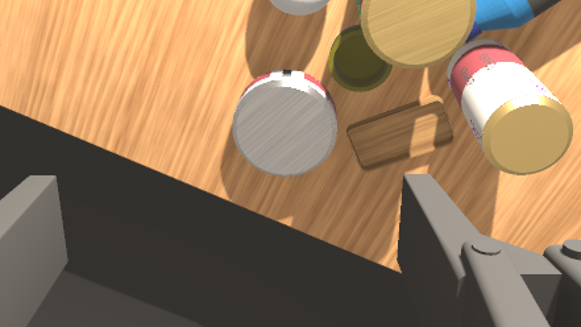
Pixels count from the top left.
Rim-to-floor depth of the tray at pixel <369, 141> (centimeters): 0.9
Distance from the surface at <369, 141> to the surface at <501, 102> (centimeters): 16.4
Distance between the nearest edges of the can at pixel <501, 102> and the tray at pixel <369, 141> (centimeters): 1.0
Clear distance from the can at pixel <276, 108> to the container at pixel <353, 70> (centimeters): 1.4
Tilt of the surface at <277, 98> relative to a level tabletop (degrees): 0
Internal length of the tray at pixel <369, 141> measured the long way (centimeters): 8.0
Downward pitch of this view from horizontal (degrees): 63
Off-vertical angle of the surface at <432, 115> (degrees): 90
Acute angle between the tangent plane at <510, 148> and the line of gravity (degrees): 90
